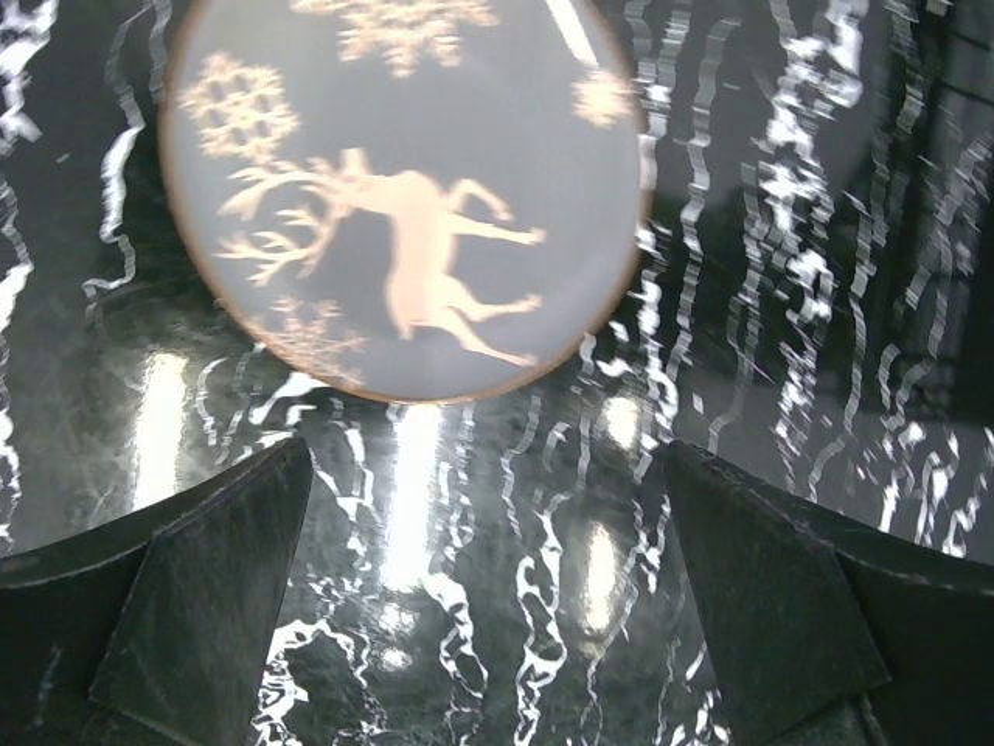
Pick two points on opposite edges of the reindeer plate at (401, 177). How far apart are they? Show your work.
True size ≈ 20.8 cm
Opposite edges: (170, 200), (640, 200)
Size in pixels = 640 - 170 = 470 px
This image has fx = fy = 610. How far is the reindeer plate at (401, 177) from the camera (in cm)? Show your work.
Depth = focal length * true size / size in pixels = 610 * 20.8 / 470 = 27.0 cm
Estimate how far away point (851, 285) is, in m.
0.39
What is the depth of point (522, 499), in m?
0.33
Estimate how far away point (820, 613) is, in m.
0.08
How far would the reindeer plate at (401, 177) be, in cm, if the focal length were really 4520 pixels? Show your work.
Depth = focal length * true size / size in pixels = 4520 * 20.8 / 470 = 200.0 cm
